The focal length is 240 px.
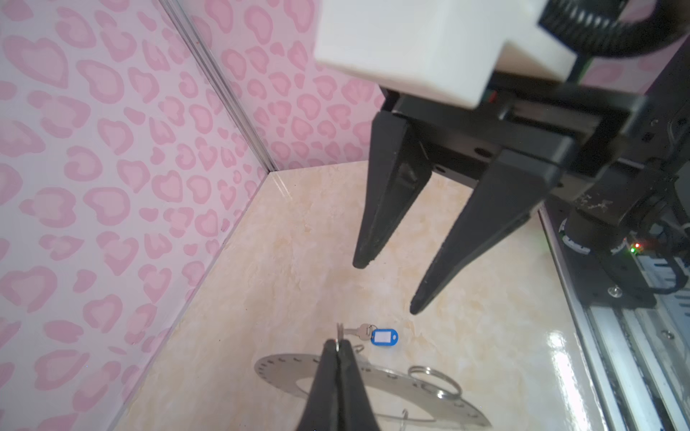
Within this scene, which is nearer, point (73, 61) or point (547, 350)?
point (547, 350)

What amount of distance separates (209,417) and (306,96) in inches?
27.19

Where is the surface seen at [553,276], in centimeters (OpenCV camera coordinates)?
(32.4, 8.5, 35.8)

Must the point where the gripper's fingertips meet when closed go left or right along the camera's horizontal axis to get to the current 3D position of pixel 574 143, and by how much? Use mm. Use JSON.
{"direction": "right", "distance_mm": 80}

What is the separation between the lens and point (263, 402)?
0.379m

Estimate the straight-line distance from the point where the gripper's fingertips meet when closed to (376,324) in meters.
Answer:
0.332

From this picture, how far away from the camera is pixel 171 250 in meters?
0.572

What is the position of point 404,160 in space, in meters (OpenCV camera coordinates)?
(0.036, -0.026, 0.124)

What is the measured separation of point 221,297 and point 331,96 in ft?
1.803

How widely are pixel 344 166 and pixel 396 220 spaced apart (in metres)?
0.588

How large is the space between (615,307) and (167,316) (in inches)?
31.30

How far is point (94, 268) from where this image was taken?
0.450 m

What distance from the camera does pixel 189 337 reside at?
506mm

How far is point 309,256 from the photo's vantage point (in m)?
0.540

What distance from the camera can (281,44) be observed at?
0.598m

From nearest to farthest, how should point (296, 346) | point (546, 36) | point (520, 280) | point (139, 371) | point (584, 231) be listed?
1. point (546, 36)
2. point (584, 231)
3. point (520, 280)
4. point (296, 346)
5. point (139, 371)

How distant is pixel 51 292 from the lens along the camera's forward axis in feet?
1.309

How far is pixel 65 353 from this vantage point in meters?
0.411

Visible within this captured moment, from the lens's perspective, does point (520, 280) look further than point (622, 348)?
Yes

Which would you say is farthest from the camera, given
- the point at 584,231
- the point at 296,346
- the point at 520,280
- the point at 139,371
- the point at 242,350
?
the point at 139,371

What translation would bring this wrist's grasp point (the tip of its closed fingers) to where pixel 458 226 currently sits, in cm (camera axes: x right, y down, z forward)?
(5.2, -4.6, 0.7)

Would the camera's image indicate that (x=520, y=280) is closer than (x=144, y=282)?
Yes

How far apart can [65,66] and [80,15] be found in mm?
101

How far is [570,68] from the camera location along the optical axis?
3.22 inches

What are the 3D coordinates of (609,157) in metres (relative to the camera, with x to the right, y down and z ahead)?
(0.097, -0.019, 0.085)

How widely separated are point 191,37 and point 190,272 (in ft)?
1.813

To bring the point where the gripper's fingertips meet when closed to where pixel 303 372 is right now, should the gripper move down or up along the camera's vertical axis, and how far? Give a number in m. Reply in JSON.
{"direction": "down", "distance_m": 0.024}
